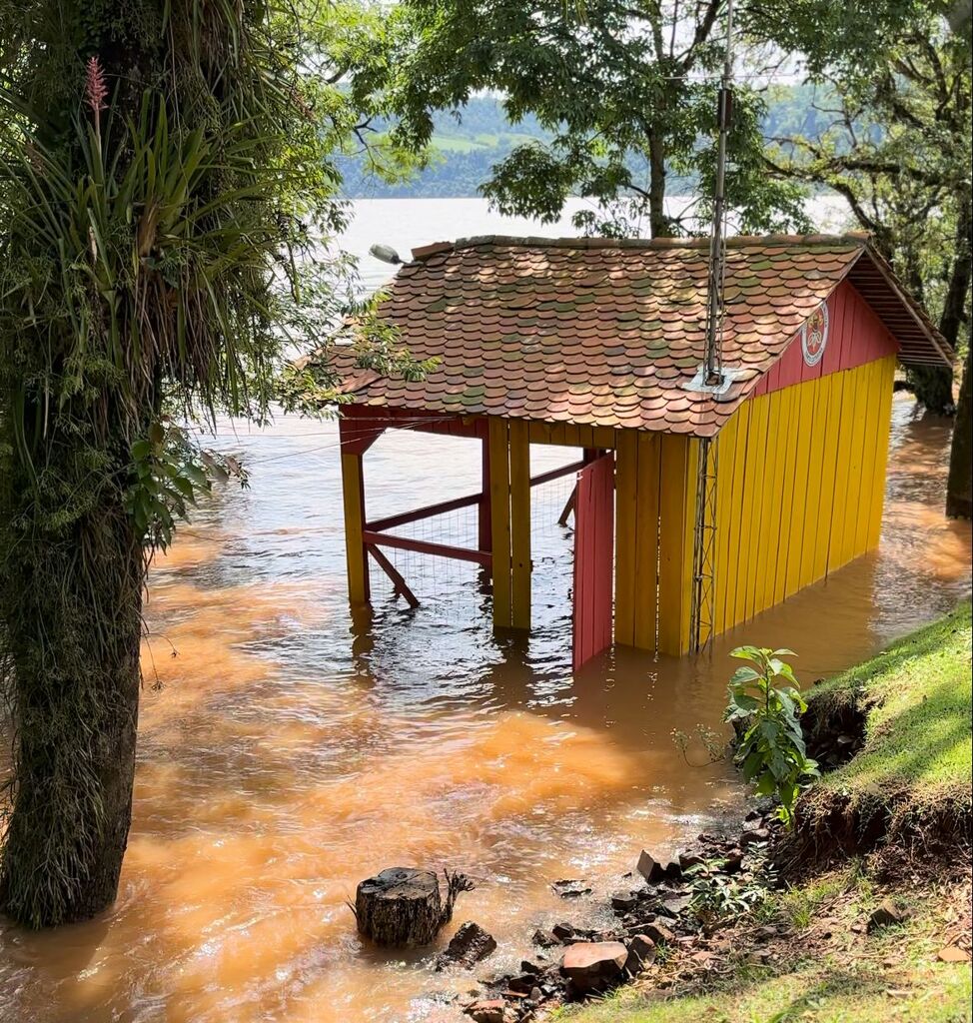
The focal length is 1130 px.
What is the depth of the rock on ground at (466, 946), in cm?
630.5
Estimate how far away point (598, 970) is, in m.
5.602
